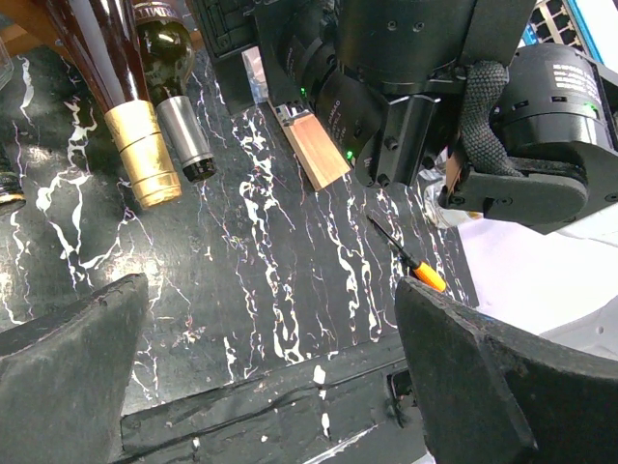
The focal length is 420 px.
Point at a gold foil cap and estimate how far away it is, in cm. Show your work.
Location: (131, 116)
Opposite edges: (125, 102), (160, 202)
Apparent size = sqrt((160 - 125)^2 + (202 - 102)^2) = 106 px
Actual size ≈ 6.3 cm
Depth = focal length * actual size / apparent size = 420 * 6.3 / 106 = 25.0 cm
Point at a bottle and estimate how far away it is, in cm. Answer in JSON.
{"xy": [92, 21], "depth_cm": 24.3}
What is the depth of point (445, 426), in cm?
10.5
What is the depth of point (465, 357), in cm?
9.4
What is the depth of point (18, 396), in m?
0.076
